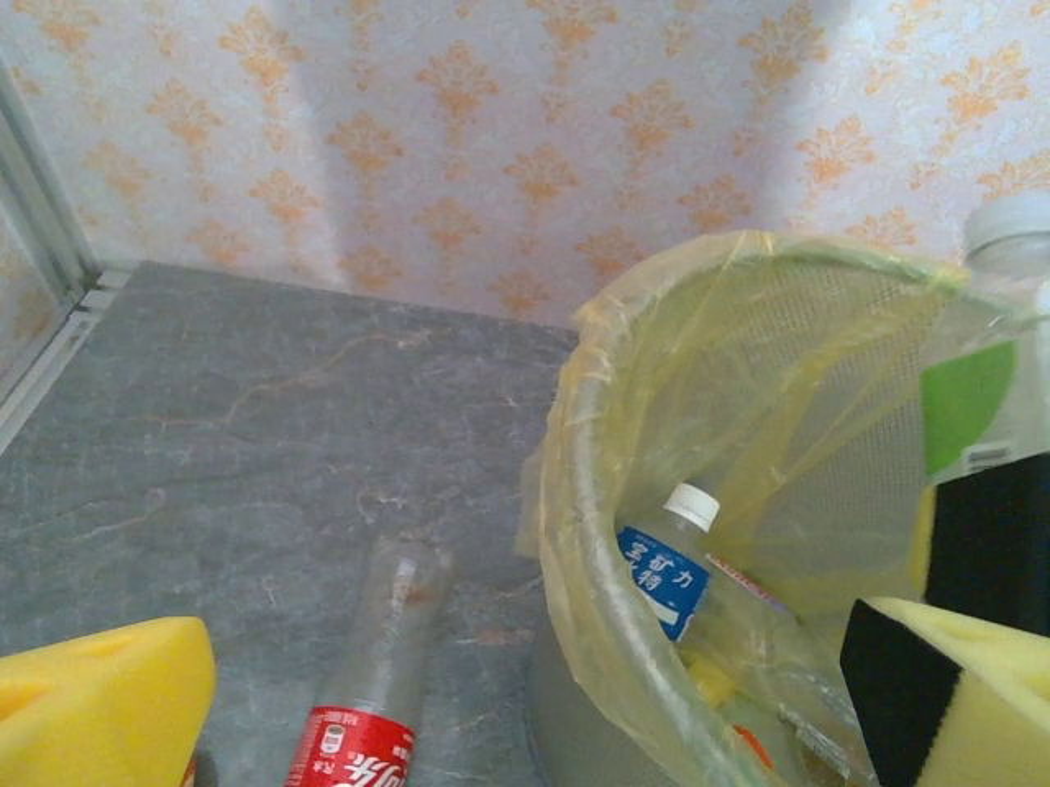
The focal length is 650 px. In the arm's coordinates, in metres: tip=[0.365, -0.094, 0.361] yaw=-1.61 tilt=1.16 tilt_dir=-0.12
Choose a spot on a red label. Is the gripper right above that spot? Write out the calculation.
Red label: pixel (351, 746)
Spot straight below the gripper: below the picture
Gap right in the picture ≈ -0.042 m
Gap up in the picture ≈ 0.041 m
Picture right, in the arm's axes = (cos(yaw), sin(yaw)) = (cos(-1.61), sin(-1.61)) = (-0.039, -0.999)
Picture up, in the arm's axes = (-sin(yaw), cos(yaw)) = (0.999, -0.039)
Move = gap right * picture right + gap up * picture up = -0.042 * (-0.039, -0.999) + 0.041 * (0.999, -0.039) = (0.043, 0.040) m
Goal = tip + move = (0.365, -0.094) + (0.043, 0.040) = (0.408, -0.054) m
Distance to move = sqrt(0.043^2 + 0.040^2) = 0.059 m
Lined up (within 0.02 m)? 0.059 >= 0.02, so no
